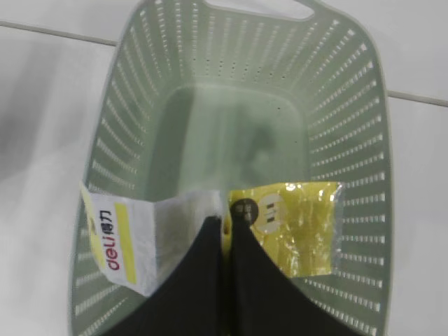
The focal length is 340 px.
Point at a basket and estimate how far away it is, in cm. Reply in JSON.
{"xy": [225, 99], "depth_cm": 27.9}
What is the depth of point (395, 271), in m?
0.264
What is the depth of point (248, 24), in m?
0.220
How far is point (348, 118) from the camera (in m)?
0.219
